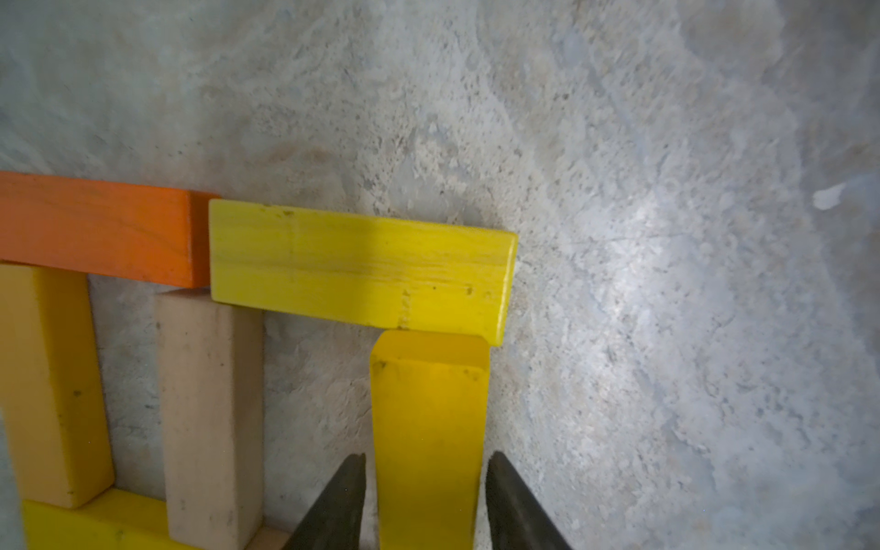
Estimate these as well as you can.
Query: Relative to the gripper's current aim, how far over and up or down is the tan bar located at <212, 414>, in centimetres? Answer in a sentence.
Result: The gripper is lined up with the tan bar located at <212, 414> once it moves 6.9 cm to the left and 1.0 cm up.
Query: What's the hand-relative offset to the orange bar located at <95, 233>, in centimetres? Answer in a sentence.
Result: The displacement from the fingertips to the orange bar located at <95, 233> in the end-effector frame is 10.2 cm to the left, 6.0 cm up and 2.9 cm forward.
Query: What's the approach distance from the fingertips to the tan bar located at <212, 414>, in centimetres? Answer in a sentence.
Result: Counting only the direction the gripper points, the tan bar located at <212, 414> is ahead of the jaw tips by 0.9 cm.
